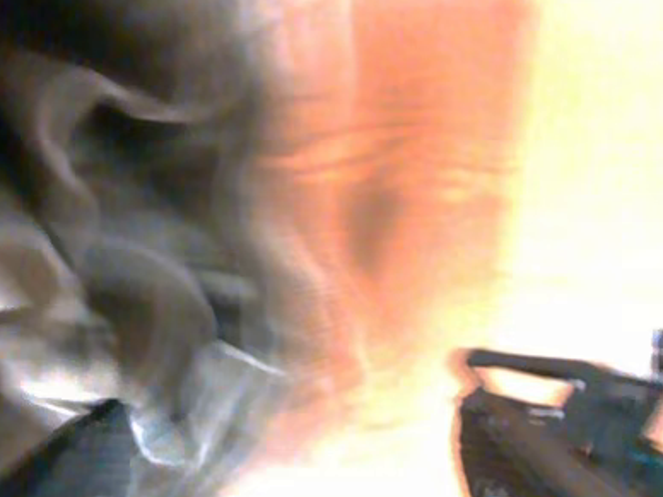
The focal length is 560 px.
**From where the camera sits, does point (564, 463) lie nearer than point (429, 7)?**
Yes

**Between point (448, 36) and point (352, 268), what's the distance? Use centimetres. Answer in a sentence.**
It comes to 29 cm.

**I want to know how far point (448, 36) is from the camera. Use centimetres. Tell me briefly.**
Estimated at 58 cm.

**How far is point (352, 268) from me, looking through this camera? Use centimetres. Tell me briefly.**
46 cm from the camera.

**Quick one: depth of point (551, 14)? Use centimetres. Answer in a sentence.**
The camera is 75 cm from point (551, 14).

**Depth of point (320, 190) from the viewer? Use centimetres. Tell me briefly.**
Roughly 41 cm from the viewpoint.

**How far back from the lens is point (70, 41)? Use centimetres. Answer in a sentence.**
It's about 23 cm away.

